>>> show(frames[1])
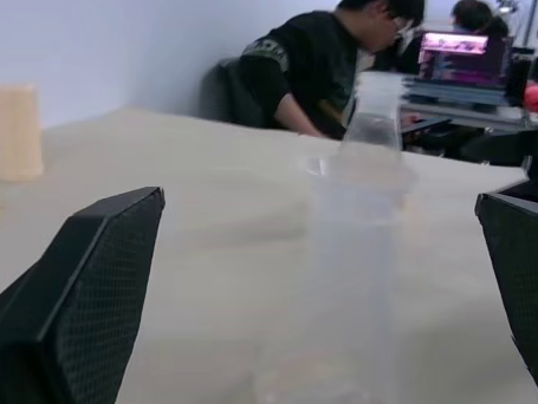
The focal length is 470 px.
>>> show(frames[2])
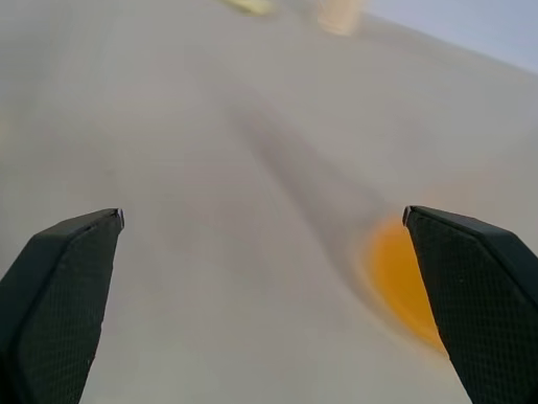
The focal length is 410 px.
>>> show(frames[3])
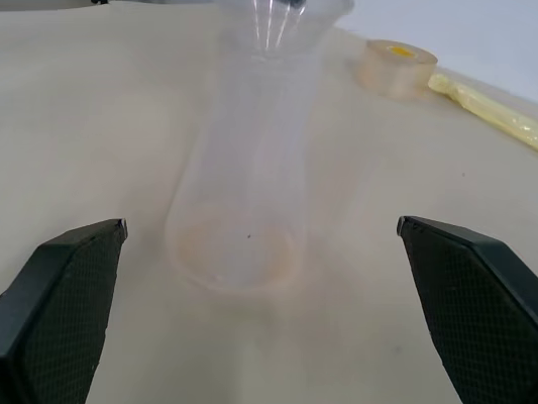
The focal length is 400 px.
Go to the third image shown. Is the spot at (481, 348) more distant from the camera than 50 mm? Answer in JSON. {"value": true}
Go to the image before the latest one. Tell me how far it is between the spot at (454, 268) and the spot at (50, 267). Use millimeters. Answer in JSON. {"value_mm": 74}
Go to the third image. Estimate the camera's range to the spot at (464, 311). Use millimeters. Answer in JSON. {"value_mm": 76}
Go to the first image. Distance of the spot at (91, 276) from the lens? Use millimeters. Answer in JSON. {"value_mm": 67}
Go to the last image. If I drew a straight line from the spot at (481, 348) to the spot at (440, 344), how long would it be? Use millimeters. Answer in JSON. {"value_mm": 16}
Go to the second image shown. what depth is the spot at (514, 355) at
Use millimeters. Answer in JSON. {"value_mm": 66}
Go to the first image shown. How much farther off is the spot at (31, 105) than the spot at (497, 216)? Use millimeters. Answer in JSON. {"value_mm": 418}
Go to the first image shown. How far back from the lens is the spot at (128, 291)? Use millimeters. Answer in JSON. {"value_mm": 81}
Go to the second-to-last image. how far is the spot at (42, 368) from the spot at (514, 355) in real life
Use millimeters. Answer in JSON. {"value_mm": 73}
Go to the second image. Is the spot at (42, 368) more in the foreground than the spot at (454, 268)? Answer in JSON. {"value": true}
